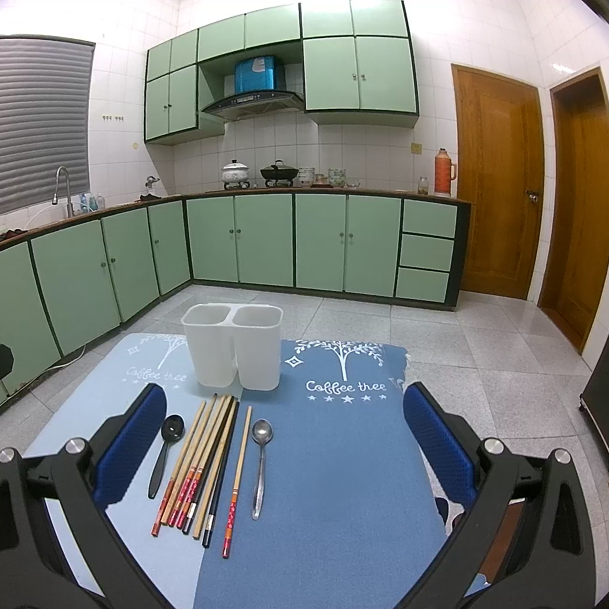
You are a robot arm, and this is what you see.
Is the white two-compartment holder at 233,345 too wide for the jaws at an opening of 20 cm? nope
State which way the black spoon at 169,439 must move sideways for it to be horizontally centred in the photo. right
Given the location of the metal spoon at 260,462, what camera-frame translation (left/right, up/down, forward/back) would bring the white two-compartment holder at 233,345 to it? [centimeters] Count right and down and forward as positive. 4.8, 13.6, -10.8
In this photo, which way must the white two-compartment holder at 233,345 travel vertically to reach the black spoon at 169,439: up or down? down
